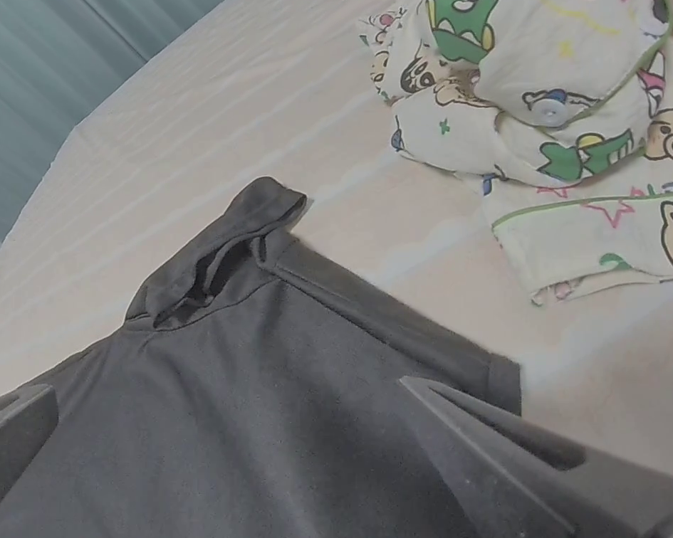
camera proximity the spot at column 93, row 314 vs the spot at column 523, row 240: The spot at column 523, row 240.
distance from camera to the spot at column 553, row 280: 147 millimeters.
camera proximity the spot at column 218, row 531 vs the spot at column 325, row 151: The spot at column 218, row 531.
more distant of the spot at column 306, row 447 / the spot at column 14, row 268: The spot at column 14, row 268.
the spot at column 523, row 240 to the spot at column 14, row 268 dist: 777 millimeters.
